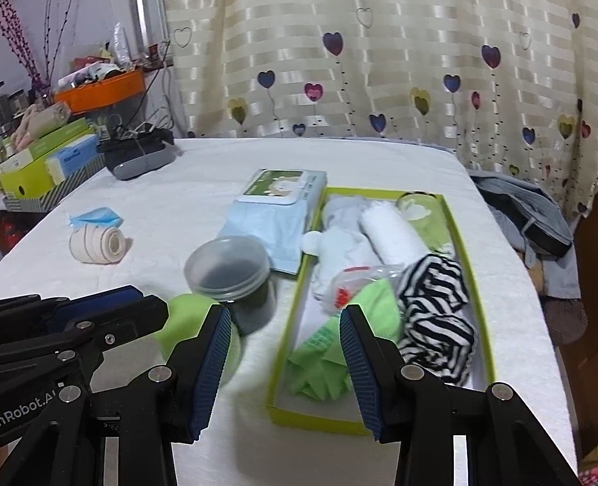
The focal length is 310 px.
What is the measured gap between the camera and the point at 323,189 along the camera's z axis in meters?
0.37

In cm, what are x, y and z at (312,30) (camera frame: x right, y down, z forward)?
(4.1, -52.7, 64.6)

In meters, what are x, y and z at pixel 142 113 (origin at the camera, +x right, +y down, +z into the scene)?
(-0.511, -0.426, 0.871)

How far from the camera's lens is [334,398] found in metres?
0.19

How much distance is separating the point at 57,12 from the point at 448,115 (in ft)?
4.28

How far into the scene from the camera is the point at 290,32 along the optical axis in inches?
25.11

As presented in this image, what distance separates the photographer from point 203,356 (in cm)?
8.7

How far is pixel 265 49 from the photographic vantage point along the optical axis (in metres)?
0.65

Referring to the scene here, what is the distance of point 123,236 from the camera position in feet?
1.16

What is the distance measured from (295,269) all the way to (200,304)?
96 mm

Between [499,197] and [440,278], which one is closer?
[440,278]

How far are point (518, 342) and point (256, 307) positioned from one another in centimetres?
23.5

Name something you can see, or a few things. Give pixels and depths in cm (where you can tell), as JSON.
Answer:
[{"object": "striped cloth", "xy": [434, 315], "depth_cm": 19.7}, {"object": "lidded jar", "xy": [234, 280], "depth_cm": 23.2}, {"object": "green tray", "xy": [466, 249]}]

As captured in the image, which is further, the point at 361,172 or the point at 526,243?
the point at 526,243

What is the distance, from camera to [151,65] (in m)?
0.78

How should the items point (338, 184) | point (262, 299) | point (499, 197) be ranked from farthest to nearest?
point (499, 197) > point (338, 184) > point (262, 299)

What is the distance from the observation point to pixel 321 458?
17.0 cm

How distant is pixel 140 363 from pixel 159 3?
1.07m
